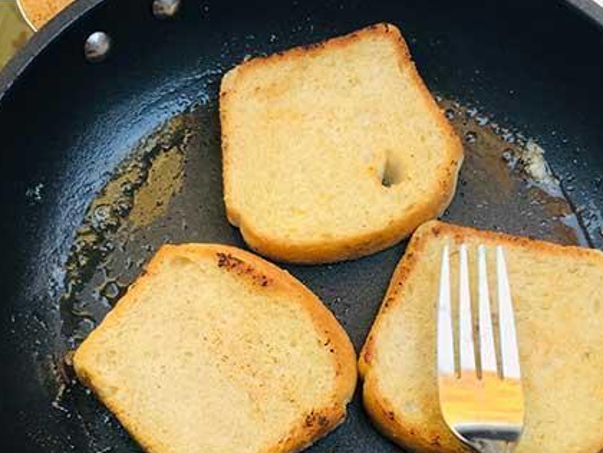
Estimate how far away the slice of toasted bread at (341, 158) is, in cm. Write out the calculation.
Opposite edges: (220, 146), (463, 147)
Physical size ≈ 9.1 cm
Size in the image = sqrt((463 - 220)^2 + (147 - 146)^2) = 243 px
Focal length ≈ 920 px
Depth = focal length * physical size / size in the image = 920 * 9.1 / 243 = 34.5 cm
